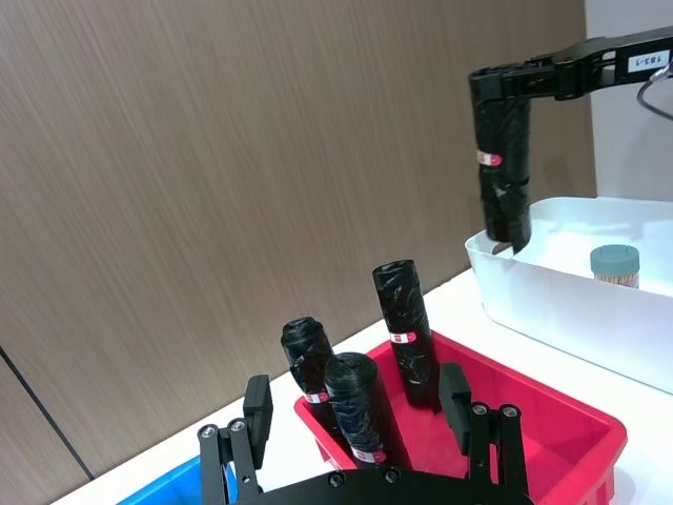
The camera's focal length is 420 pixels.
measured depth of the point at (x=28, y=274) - 0.447 m
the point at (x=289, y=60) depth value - 0.531 m
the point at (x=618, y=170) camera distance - 0.822 m
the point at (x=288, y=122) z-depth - 0.545 m
